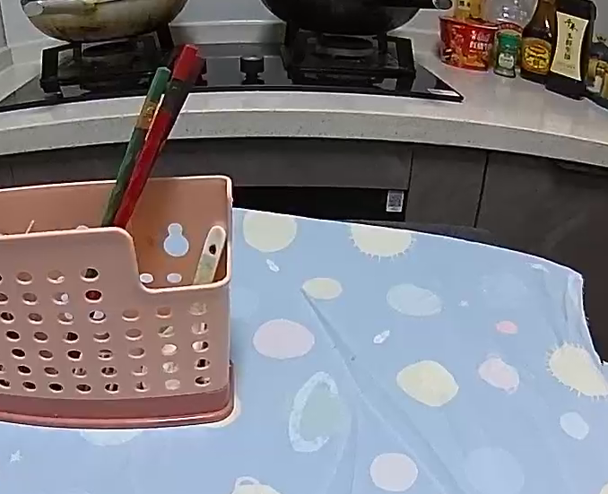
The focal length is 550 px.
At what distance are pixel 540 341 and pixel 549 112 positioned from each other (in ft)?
1.982

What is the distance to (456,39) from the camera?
111.8 centimetres

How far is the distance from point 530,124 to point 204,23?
76.7cm

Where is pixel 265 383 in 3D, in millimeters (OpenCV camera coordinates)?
(-26, 94, 378)

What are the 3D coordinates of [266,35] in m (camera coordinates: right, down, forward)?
(-0.068, -0.495, 1.229)

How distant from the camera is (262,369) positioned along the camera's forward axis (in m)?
0.390

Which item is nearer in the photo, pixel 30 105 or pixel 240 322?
pixel 240 322

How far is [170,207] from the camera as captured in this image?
0.332 meters

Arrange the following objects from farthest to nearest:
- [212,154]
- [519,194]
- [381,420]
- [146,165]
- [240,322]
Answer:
[519,194] > [212,154] > [240,322] > [381,420] > [146,165]

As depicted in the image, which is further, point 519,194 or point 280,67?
point 280,67

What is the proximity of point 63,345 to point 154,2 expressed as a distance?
759mm

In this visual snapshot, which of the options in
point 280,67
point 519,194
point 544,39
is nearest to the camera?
point 519,194

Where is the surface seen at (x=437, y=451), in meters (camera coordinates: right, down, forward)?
(0.090, 0.127, 0.336)

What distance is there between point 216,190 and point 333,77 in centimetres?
65.0

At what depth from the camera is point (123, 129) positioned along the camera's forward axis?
28.99 inches

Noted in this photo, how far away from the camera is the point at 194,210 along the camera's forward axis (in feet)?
1.096

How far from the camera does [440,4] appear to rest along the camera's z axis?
680mm

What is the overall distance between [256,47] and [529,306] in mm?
863

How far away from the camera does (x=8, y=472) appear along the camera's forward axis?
28.9 cm

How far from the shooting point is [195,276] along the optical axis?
353mm

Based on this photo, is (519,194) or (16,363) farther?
(519,194)

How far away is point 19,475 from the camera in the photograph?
11.35 inches

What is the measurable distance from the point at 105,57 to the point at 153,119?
76.6 centimetres
